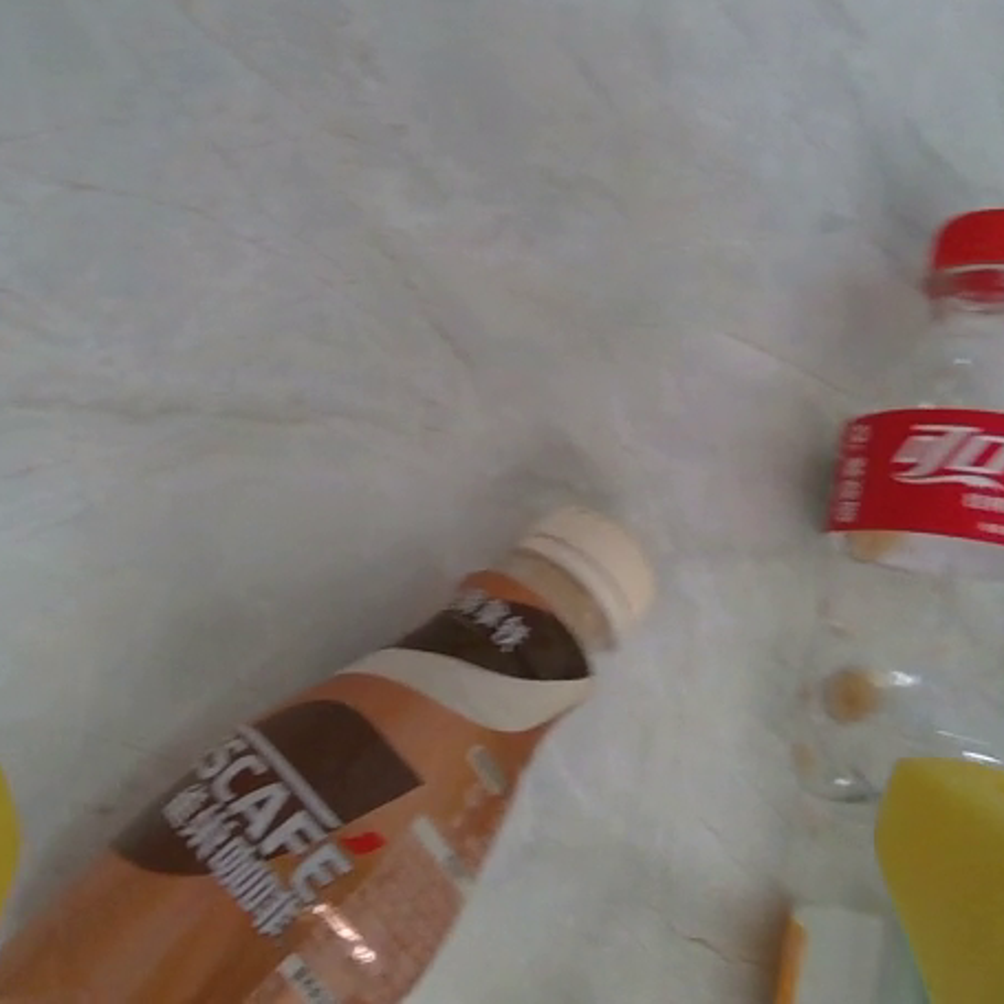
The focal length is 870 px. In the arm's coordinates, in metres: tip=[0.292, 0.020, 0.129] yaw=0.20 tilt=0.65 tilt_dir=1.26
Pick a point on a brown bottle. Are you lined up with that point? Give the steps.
Brown bottle: at (302, 872)
Spot straight below the gripper: (312, 709)
Gap right in the picture ≈ -0.004 m
Gap up in the picture ≈ -0.024 m
Picture right, in the arm's axes = (cos(yaw), sin(yaw)) = (cos(0.20), sin(0.20)) = (0.980, 0.199)
Picture up, in the arm's axes = (-sin(yaw), cos(yaw)) = (-0.199, 0.980)
Move = gap right × picture right + gap up × picture up = -0.004 × (0.980, 0.199) + (-0.024) × (-0.199, 0.980) = (0.001, -0.024) m
Goal = tip + move = (0.292, 0.020) + (0.001, -0.024) = (0.293, -0.004) m
Length of the move = √(0.001² + (-0.024)²) = 0.024 m
Lined up (within 0.02 m)? 0.024 ≥ 0.02, so no
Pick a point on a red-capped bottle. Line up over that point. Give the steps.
Red-capped bottle: at (967, 503)
Spot straight below the gripper: (312, 709)
Gap right in the picture ≈ 0.150 m
Gap up in the picture ≈ 0.039 m
Picture right, in the arm's axes = (cos(yaw), sin(yaw)) = (cos(0.20), sin(0.20)) = (0.980, 0.199)
Picture up, in the arm's axes = (-sin(yaw), cos(yaw)) = (-0.199, 0.980)
Move = gap right × picture right + gap up × picture up = 0.150 × (0.980, 0.199) + 0.039 × (-0.199, 0.980) = (0.139, 0.068) m
Goal = tip + move = (0.292, 0.020) + (0.139, 0.068) = (0.431, 0.088) m
Length of the move = √(0.139² + 0.068²) = 0.155 m
Lined up already (within 0.02 m)? 0.155 ≥ 0.02, so no
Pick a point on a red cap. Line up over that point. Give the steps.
Red cap: at (996, 234)
Spot straight below the gripper: (312, 709)
Gap right in the picture ≈ 0.179 m
Gap up in the picture ≈ 0.112 m
Picture right, in the arm's axes = (cos(yaw), sin(yaw)) = (cos(0.20), sin(0.20)) = (0.980, 0.199)
Picture up, in the arm's axes = (-sin(yaw), cos(yaw)) = (-0.199, 0.980)
Move = gap right × picture right + gap up × picture up = 0.179 × (0.980, 0.199) + 0.112 × (-0.199, 0.980) = (0.153, 0.145) m
Goal = tip + move = (0.292, 0.020) + (0.153, 0.145) = (0.445, 0.165) m
Length of the move = √(0.153² + 0.145²) = 0.211 m
Lined up already (within 0.02 m)? 0.211 ≥ 0.02, so no
